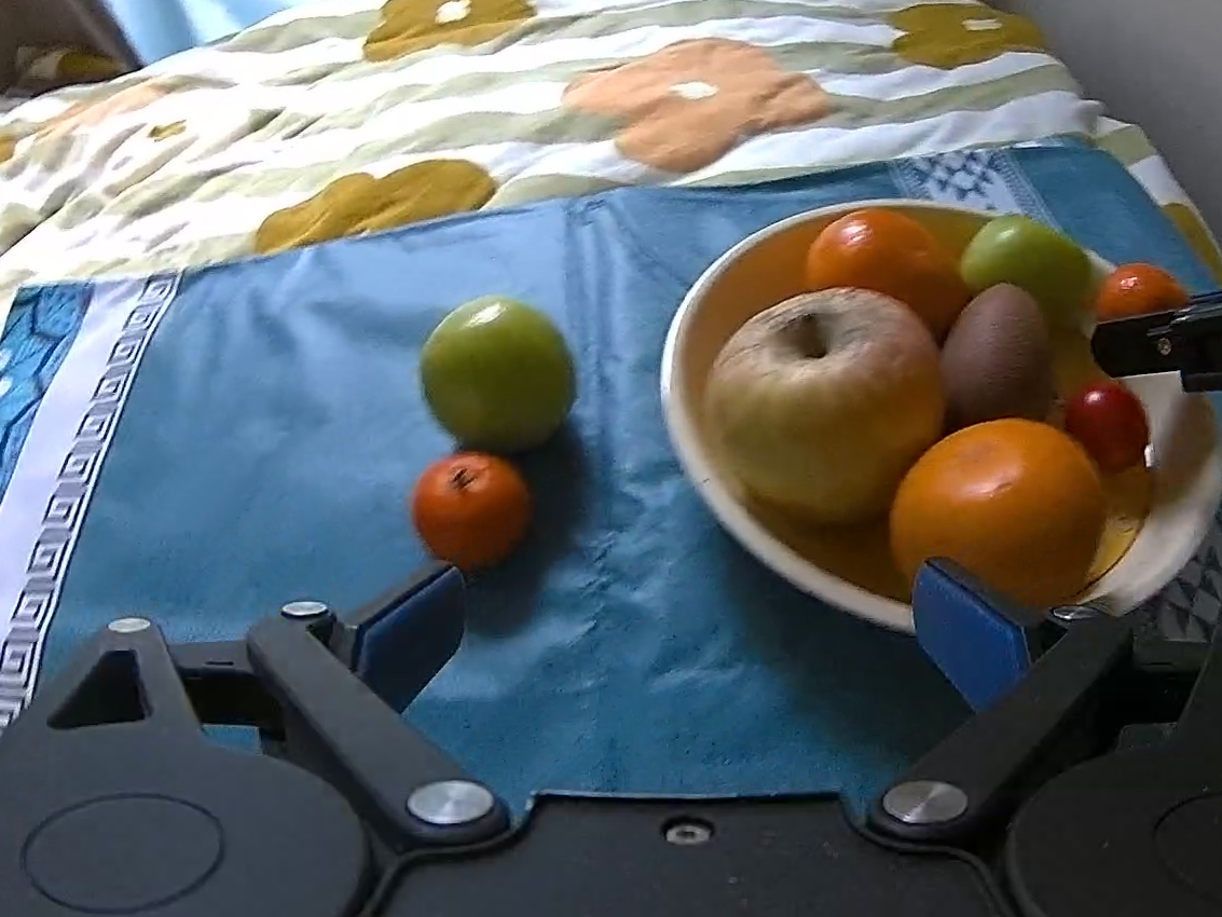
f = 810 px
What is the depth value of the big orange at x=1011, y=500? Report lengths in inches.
7.5 in

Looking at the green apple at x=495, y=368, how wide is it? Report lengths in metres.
0.052 m

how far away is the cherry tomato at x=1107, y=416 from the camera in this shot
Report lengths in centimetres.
25.6 cm

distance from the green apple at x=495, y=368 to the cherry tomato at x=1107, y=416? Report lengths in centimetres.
21.3 cm

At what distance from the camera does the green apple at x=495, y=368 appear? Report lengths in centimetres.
26.7 cm

